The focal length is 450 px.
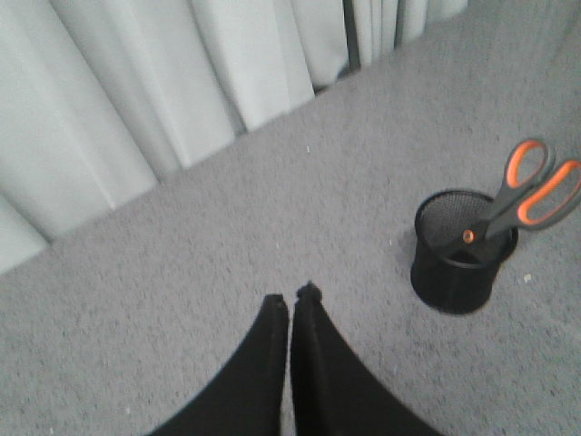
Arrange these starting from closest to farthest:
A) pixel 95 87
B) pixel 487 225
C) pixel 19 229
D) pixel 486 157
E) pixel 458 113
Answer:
pixel 487 225 → pixel 95 87 → pixel 19 229 → pixel 486 157 → pixel 458 113

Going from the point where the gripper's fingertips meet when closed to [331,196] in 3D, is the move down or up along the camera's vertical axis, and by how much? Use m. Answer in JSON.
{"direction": "up", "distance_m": 0.037}

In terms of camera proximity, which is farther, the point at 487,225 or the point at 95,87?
the point at 95,87

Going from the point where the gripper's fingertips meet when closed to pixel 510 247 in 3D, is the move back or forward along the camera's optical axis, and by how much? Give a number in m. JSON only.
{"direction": "forward", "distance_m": 0.278}

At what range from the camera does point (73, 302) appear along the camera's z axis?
519mm

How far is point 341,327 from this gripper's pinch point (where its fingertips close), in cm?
36.7

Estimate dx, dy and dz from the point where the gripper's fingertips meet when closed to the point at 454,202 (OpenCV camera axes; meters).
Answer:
(0.163, -0.031, 0.331)

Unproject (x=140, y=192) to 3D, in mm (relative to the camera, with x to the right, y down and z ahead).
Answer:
(-208, -11, 619)

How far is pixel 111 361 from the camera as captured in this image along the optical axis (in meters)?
0.47

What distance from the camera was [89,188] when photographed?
574 millimetres

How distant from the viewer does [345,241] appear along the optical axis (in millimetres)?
535

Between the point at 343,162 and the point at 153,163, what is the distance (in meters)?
0.27

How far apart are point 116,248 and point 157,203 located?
0.264 feet

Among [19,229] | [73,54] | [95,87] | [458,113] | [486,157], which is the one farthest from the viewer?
[458,113]

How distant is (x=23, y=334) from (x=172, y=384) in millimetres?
189

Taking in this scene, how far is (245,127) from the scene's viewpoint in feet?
2.27

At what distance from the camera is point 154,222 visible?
1.922 ft

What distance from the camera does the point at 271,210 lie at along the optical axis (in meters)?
0.58

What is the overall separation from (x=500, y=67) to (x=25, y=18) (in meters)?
0.65

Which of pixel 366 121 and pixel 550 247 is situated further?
pixel 366 121

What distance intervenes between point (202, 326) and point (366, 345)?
6.83 inches

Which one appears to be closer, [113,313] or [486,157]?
[113,313]

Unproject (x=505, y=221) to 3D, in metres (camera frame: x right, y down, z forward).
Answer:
(0.191, 0.019, 0.403)

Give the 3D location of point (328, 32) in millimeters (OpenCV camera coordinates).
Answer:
(58, -264, 710)

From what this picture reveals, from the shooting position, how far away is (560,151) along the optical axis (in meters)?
0.59

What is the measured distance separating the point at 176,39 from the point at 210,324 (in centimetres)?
32.9

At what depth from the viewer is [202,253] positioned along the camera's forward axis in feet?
1.79
